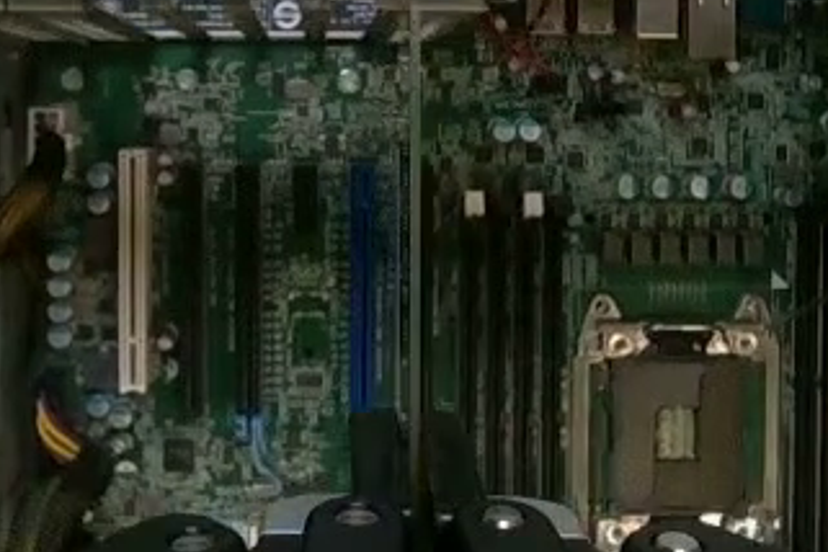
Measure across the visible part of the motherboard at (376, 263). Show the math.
Physical size ≈ 27.3 cm
Opposite edges: (46, 260), (796, 269)
Apparent size = sqrt((796 - 46)^2 + (269 - 260)^2) = 750 px
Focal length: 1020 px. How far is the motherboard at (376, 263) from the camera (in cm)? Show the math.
Depth = focal length * physical size / apparent size = 1020 * 27.3 / 750 = 37.1 cm
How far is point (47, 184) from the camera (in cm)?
30.4
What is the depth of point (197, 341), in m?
0.36
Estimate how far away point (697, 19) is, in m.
0.34
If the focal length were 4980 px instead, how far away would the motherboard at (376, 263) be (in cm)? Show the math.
Depth = focal length * physical size / apparent size = 4980 * 27.3 / 750 = 181.3 cm
